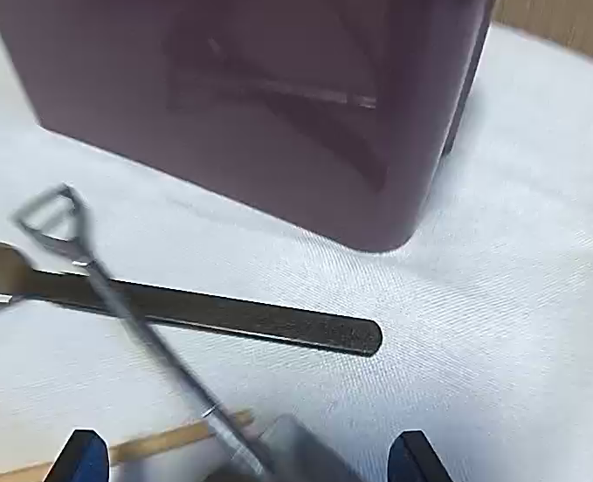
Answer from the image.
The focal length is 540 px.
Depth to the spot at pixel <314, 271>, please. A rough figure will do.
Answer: The spot at pixel <314, 271> sits about 18 cm away.
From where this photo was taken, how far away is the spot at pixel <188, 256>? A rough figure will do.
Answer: About 18 cm from the camera.
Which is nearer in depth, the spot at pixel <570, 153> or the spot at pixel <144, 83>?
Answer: The spot at pixel <144, 83> sits closer.
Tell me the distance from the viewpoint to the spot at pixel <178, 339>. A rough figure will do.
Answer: That's 16 cm.
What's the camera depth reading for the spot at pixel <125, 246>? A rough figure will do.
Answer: It's about 18 cm away.
